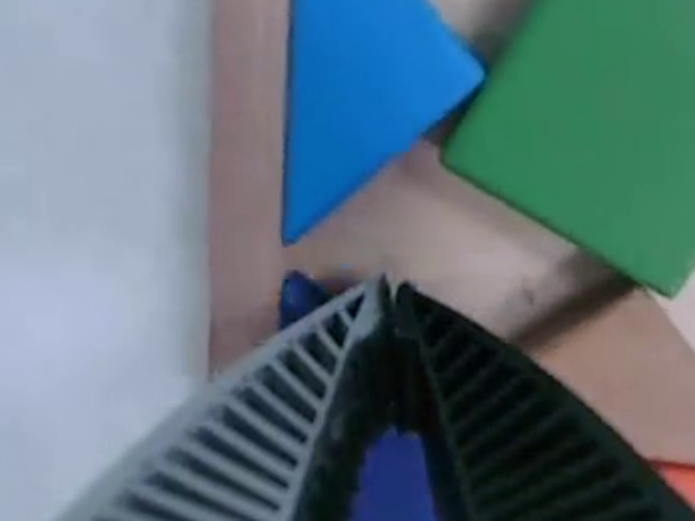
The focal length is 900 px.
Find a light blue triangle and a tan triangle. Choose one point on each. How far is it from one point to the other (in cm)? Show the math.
Light blue triangle: pixel (352, 54), depth ≈ 11.4 cm
Tan triangle: pixel (662, 394), depth ≈ 12.2 cm
Difference in the image plane ≈ 6.1 cm
Depth difference = 12.2 - 11.4 = 0.8 cm
Distance = sqrt(difference in the image plane^2 + depth difference^2) = sqrt(6.1^2 + 0.8^2) = 6.2 cm
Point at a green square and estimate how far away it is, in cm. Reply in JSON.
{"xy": [632, 100], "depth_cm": 11.2}
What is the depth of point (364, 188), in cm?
12.2
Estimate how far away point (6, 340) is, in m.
0.128
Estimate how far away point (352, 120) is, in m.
0.115
